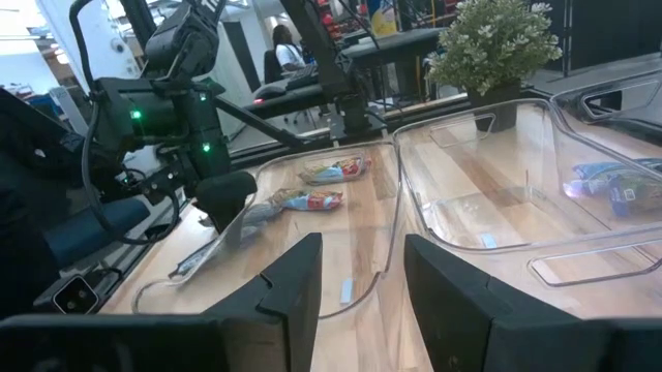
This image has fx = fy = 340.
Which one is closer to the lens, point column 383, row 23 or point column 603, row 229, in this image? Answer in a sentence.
Between point column 383, row 23 and point column 603, row 229, the one that comes first in depth is point column 603, row 229.

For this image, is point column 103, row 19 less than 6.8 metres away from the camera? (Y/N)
Y

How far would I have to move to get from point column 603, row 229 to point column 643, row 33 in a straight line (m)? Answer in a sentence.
The distance from point column 603, row 229 to point column 643, row 33 is 3.73 metres.

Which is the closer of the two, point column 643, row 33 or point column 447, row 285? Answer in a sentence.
In the depth comparison of point column 643, row 33 and point column 447, row 285, the closer one is point column 447, row 285.

